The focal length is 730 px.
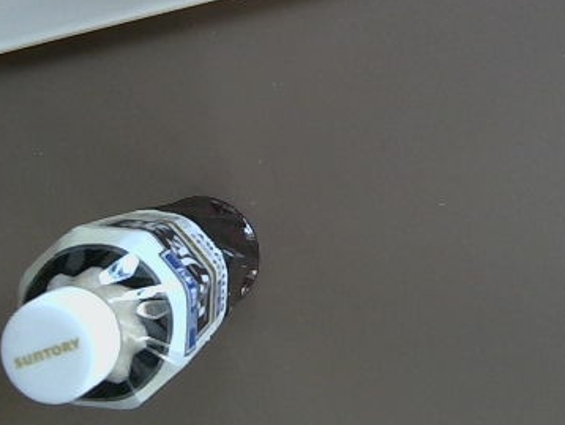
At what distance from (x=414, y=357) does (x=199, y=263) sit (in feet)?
0.59

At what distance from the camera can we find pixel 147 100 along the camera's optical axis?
41.1 cm

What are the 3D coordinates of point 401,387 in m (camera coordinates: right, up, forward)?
(0.065, -0.096, 0.409)

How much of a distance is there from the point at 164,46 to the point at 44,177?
0.338 feet

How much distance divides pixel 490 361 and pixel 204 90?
0.22 m

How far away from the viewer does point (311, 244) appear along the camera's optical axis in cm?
40.8

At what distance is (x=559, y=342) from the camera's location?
400mm

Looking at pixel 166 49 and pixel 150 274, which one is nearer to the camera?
pixel 150 274

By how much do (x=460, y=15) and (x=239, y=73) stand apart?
124 mm

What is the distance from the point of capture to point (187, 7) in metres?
0.41

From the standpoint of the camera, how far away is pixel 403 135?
40.0 cm

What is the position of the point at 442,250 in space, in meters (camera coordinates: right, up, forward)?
(0.087, -0.020, 0.402)

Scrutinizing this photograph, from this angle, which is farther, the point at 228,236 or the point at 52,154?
the point at 52,154

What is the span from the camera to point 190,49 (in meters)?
0.41

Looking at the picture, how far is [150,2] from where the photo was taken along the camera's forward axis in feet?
1.33

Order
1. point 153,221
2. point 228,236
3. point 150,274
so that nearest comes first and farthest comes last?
point 150,274 < point 153,221 < point 228,236

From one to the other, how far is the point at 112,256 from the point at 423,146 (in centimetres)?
21.6

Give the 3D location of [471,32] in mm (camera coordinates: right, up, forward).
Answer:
(102, 97, 393)

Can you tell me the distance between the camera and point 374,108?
40.0cm

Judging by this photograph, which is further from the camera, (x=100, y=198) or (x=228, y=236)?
(x=100, y=198)

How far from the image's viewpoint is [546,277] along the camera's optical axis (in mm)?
398

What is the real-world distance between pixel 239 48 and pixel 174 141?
0.06m

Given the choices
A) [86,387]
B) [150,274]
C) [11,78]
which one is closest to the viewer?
[86,387]
